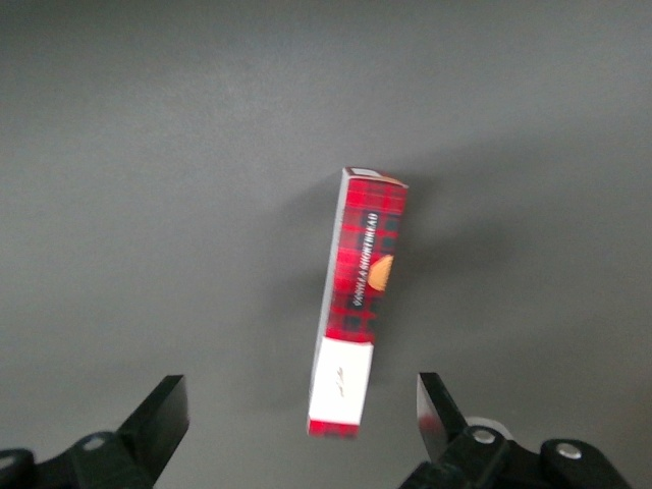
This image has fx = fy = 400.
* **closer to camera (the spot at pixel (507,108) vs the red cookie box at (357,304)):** The red cookie box at (357,304)
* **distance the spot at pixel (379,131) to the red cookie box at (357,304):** 0.16 metres
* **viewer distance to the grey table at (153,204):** 0.37 metres
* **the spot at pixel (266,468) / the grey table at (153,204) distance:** 0.32 metres
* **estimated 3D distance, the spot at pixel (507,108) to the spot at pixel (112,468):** 0.38 metres
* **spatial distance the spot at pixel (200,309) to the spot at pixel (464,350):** 0.28 metres
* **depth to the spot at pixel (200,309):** 0.40 metres
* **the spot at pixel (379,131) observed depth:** 0.35 metres
